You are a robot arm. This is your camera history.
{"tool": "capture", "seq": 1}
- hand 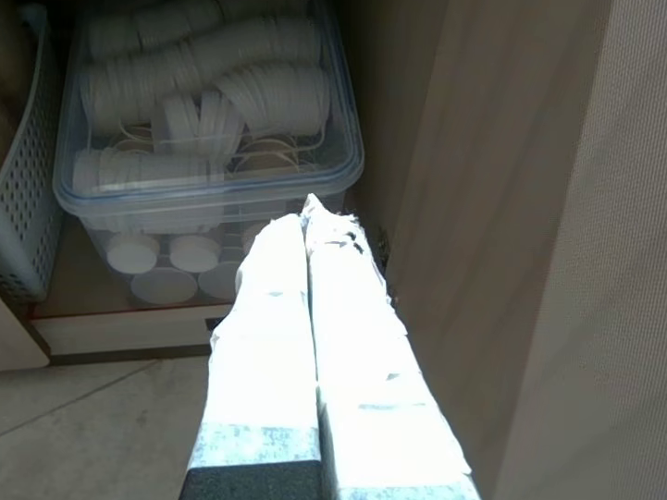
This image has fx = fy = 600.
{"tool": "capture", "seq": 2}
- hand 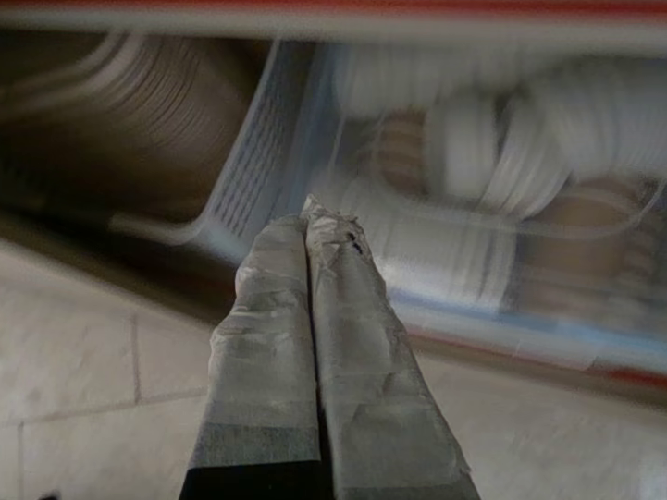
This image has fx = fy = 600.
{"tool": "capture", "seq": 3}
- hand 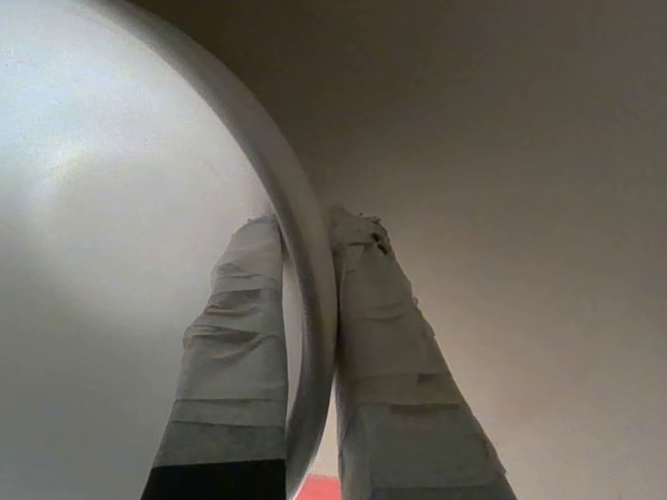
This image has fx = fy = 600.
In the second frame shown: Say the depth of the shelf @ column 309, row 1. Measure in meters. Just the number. 0.247
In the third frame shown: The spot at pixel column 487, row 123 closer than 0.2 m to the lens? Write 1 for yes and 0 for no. 1
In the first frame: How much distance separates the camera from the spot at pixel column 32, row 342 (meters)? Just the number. 0.654
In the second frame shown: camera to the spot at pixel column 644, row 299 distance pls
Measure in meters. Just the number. 0.382
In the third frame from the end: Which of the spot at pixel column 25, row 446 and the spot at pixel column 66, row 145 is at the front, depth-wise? spot at pixel column 66, row 145
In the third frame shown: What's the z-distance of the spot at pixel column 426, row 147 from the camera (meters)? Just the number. 0.143
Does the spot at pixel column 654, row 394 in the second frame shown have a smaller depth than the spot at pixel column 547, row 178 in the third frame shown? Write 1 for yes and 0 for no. 0
